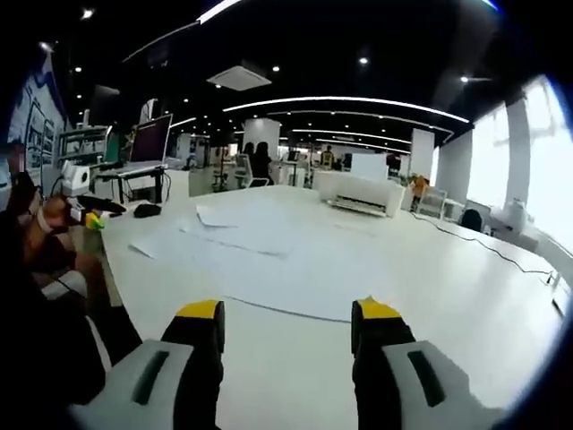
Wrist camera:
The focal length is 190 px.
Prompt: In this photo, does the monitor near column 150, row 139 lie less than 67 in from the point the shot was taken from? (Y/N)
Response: Y

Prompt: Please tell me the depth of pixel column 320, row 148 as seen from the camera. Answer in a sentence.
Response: From the lens, pixel column 320, row 148 is about 207.7 in away.

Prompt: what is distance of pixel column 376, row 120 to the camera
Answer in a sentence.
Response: Seen from the camera, pixel column 376, row 120 lies at a depth of 185.0 in.

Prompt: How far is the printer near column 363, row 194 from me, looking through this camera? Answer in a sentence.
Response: The estimated depth of the printer near column 363, row 194 from the camera is 32.6 in.

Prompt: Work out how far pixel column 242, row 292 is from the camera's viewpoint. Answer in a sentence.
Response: The depth of pixel column 242, row 292 is 9.8 in.

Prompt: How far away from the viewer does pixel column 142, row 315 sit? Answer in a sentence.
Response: The range from the camera to pixel column 142, row 315 is 6.3 in.

